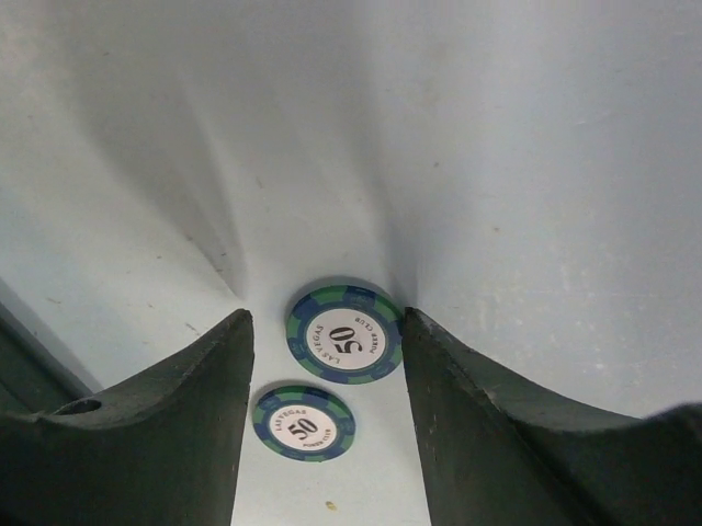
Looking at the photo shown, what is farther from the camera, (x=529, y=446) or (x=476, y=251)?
(x=476, y=251)

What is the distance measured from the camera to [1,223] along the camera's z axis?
0.479 feet

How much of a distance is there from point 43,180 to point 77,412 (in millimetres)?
99

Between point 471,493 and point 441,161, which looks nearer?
point 471,493

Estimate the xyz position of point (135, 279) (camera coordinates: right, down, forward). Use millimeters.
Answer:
(-72, 6, 153)

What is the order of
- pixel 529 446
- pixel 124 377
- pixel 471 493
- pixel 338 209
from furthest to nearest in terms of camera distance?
pixel 124 377 > pixel 338 209 > pixel 471 493 > pixel 529 446

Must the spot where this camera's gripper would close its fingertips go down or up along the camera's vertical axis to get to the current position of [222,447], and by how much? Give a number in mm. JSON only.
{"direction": "down", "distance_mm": 23}

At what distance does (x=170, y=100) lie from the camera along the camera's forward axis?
12.1cm

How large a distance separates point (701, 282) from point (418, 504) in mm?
138

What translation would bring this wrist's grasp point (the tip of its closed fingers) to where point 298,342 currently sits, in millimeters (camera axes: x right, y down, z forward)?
(-10, 9, 9)

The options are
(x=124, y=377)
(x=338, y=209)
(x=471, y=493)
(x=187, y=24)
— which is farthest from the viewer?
(x=124, y=377)

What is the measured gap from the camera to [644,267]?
13.5 centimetres

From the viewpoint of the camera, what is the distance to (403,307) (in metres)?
0.150

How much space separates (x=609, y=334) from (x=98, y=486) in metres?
0.145

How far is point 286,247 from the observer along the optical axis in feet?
0.466

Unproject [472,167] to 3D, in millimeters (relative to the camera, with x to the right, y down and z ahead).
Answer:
(31, -25, 124)

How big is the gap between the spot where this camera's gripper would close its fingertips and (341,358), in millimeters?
19

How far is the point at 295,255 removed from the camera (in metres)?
0.143

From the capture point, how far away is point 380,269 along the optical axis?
0.143 m

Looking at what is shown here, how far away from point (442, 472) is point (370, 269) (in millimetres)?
63

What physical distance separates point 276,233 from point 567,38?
0.088m

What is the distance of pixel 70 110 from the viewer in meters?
0.125

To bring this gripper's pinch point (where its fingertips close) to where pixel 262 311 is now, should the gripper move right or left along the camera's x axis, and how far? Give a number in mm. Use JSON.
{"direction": "left", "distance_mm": 22}

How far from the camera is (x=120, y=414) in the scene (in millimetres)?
66

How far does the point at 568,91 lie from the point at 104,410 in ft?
0.384

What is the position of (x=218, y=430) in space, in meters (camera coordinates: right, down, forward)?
(-0.029, 0.036, 0.100)

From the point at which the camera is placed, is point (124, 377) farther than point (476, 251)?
Yes
